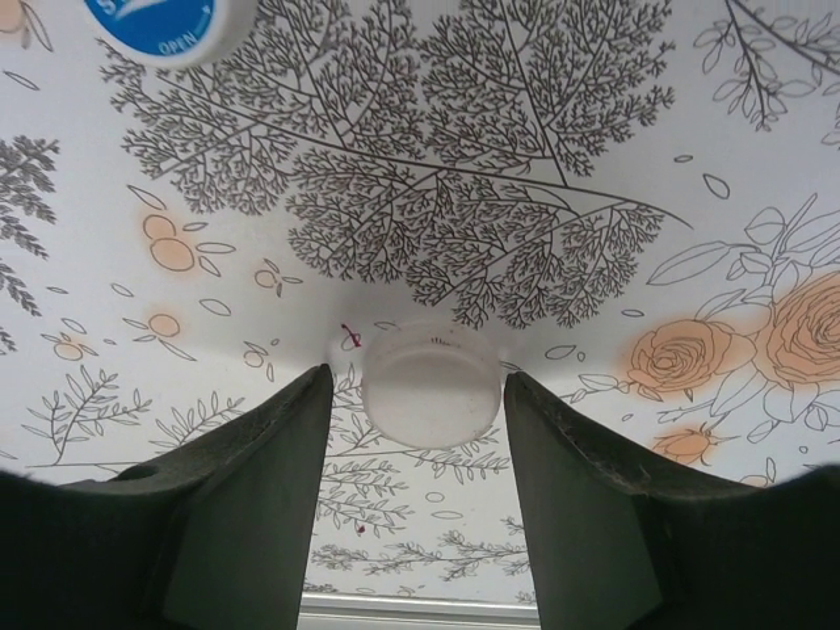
real distance the blue cap near (158, 21) to the whitish cap near (429, 383) (inches) ... 3.9
less depth (the blue cap near (158, 21) vs the whitish cap near (429, 383)) ... blue cap
the whitish cap near (429, 383) real width (inches) ... 1.5
